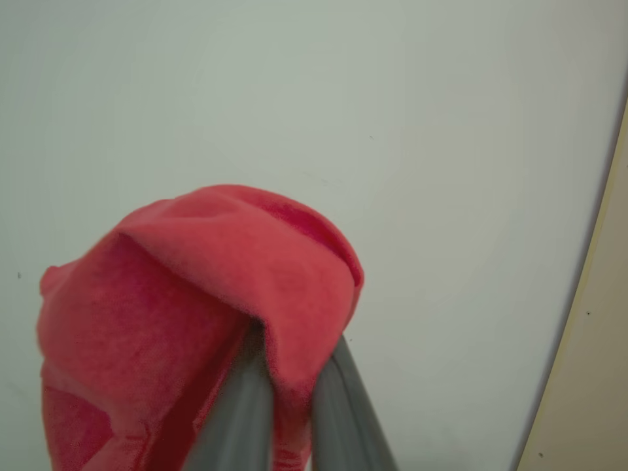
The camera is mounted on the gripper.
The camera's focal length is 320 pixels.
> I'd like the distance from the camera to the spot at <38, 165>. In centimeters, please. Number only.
38.2
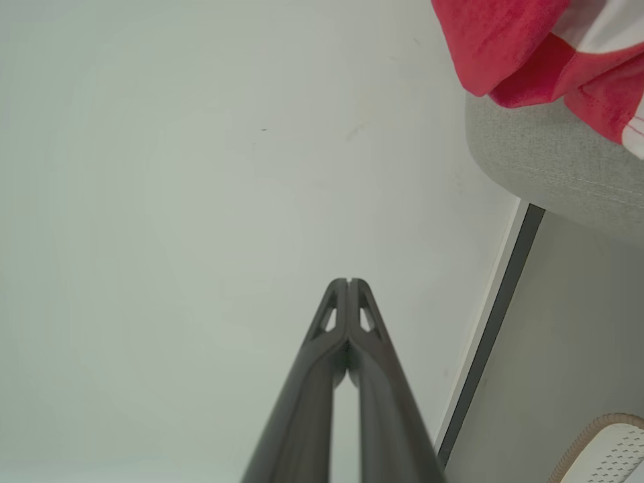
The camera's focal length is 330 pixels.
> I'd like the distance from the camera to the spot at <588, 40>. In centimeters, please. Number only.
13.9
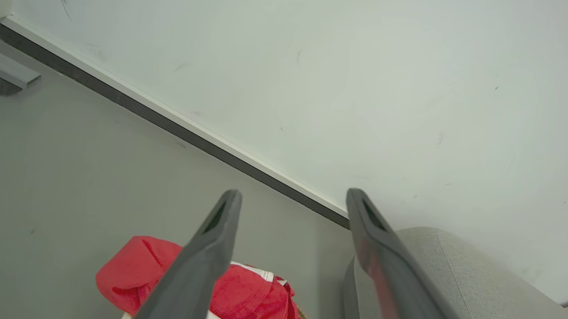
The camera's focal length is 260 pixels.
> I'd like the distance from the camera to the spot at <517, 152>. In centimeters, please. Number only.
69.8
